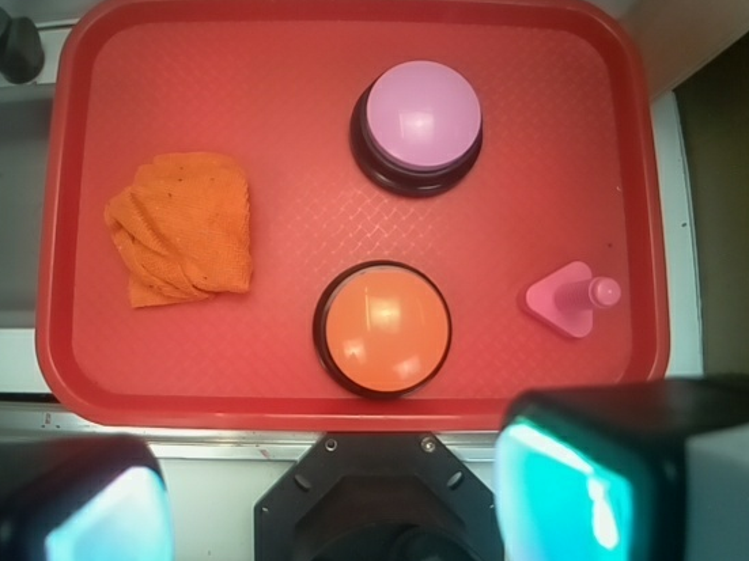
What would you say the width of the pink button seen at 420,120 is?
I'd estimate 7.0cm.
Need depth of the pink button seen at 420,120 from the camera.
I'd estimate 26.8cm.
